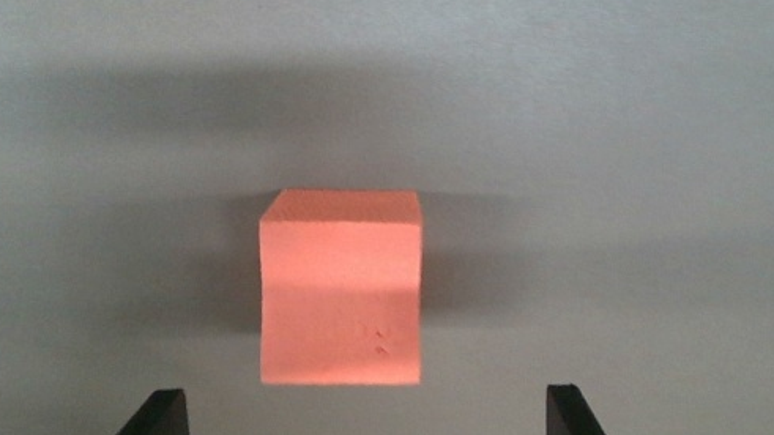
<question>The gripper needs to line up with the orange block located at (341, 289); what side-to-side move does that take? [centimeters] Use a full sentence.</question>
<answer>For the fingers to line up with the orange block located at (341, 289), the hand should shift 1.3 cm left.</answer>
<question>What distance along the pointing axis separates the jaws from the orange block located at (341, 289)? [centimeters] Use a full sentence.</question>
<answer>Projected onto the approach axis, the distance from the fingertips to the orange block located at (341, 289) comes to 5.9 cm.</answer>
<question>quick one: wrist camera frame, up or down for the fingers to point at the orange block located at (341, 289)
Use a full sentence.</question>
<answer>In this camera frame, the fingers aim at the orange block located at (341, 289) once they move up.</answer>
